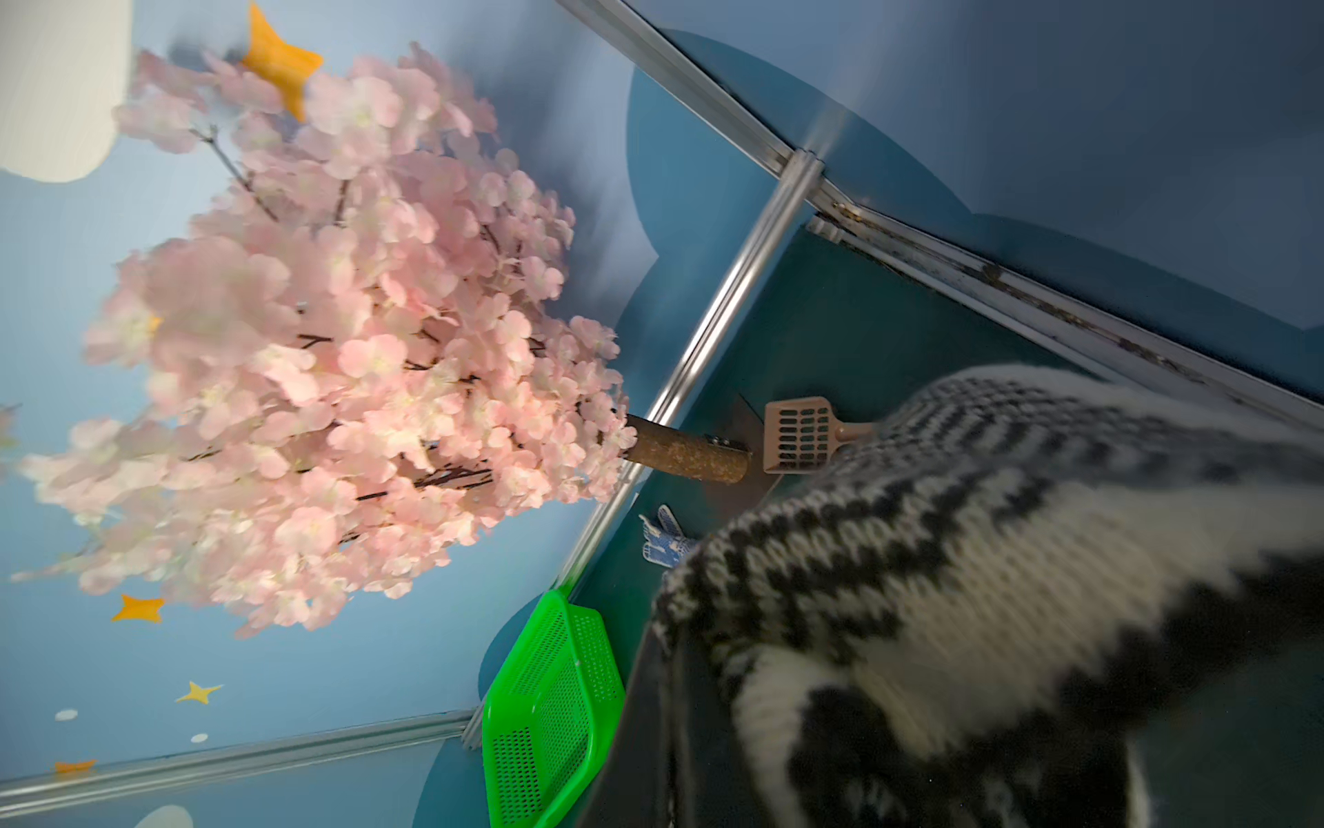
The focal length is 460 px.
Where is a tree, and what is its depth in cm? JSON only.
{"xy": [323, 359], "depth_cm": 31.6}
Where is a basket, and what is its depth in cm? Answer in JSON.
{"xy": [552, 716], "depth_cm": 90.9}
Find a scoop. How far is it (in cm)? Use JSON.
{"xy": [798, 433], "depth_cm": 59.2}
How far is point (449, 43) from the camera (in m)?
0.443
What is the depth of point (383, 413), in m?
0.354
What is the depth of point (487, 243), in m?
0.424
